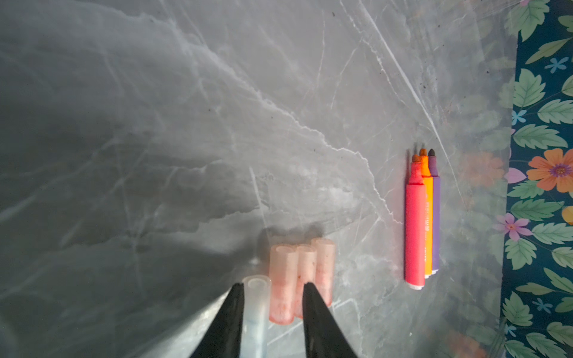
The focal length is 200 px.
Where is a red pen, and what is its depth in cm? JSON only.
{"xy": [414, 264], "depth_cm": 19.5}
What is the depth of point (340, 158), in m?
0.142
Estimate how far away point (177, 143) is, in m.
0.086
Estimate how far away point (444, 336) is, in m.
0.284
